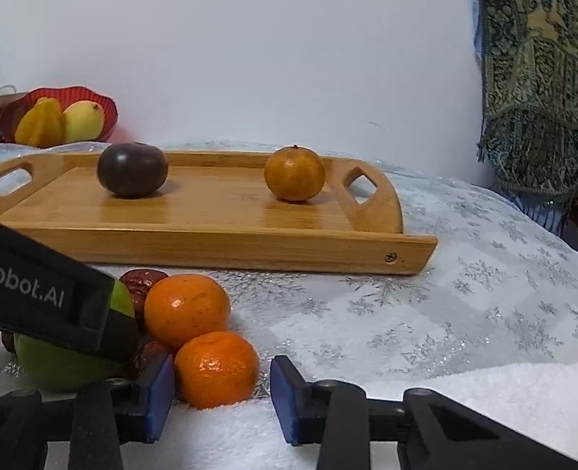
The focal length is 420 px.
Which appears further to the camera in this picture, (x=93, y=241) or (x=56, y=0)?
(x=56, y=0)

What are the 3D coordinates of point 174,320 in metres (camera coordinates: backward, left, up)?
(-0.180, 0.050, -0.038)

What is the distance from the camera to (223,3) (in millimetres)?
706

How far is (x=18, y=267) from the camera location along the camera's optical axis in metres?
0.074

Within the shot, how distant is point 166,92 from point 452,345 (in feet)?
2.377

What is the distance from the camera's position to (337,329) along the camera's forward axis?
0.219 metres

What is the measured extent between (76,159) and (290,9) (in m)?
0.491

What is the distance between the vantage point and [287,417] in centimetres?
10.2

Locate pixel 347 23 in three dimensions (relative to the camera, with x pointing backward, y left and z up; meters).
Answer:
(-0.720, -0.122, 0.395)

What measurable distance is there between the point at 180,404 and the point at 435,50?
0.791 metres

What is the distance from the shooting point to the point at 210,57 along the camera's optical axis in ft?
2.439

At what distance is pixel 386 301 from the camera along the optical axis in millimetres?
245

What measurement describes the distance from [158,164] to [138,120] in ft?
1.617

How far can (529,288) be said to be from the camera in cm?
28.0

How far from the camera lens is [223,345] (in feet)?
0.538

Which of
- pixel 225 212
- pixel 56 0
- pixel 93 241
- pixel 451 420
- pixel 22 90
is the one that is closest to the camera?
pixel 451 420

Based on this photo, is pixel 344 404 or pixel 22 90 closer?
pixel 344 404
